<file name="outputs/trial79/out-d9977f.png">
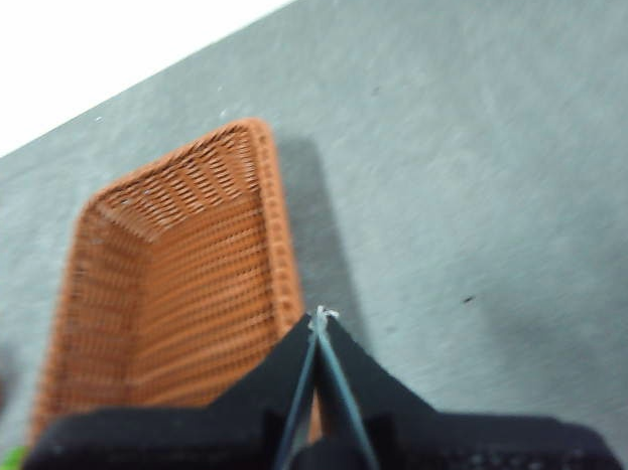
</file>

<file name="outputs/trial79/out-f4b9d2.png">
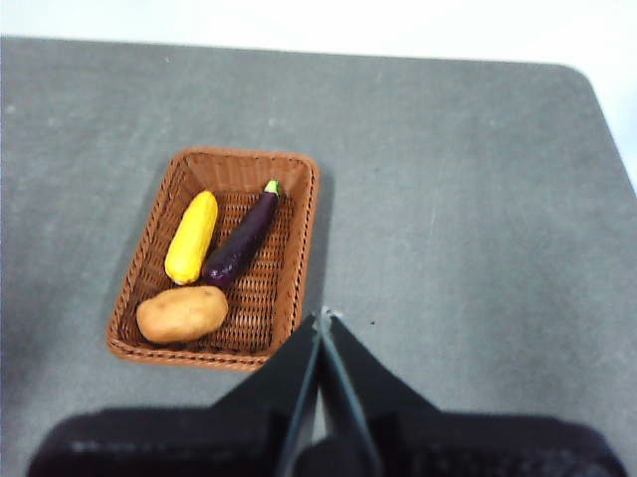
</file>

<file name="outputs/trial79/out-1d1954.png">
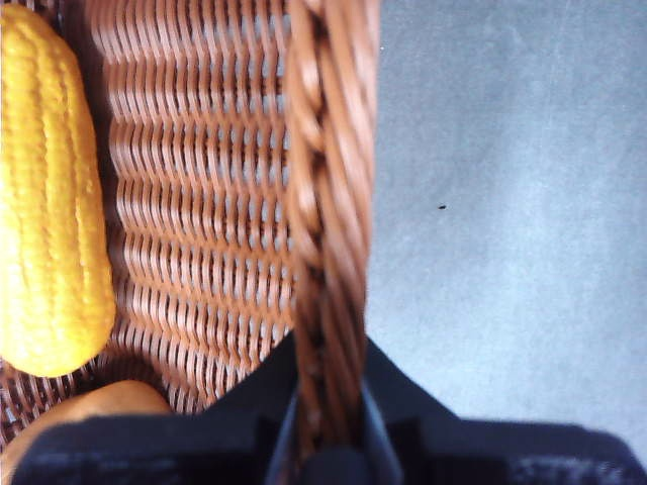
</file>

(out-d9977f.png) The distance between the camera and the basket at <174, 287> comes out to 379 mm.
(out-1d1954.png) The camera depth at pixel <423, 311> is 342 mm.
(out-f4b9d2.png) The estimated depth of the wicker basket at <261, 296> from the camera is 532 mm.
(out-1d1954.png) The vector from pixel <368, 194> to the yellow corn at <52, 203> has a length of 157 mm.
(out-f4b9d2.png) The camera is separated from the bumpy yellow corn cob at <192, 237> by 522 mm.
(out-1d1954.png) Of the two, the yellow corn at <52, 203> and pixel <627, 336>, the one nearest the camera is the yellow corn at <52, 203>.
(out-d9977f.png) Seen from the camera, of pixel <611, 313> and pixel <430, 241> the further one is pixel <430, 241>.
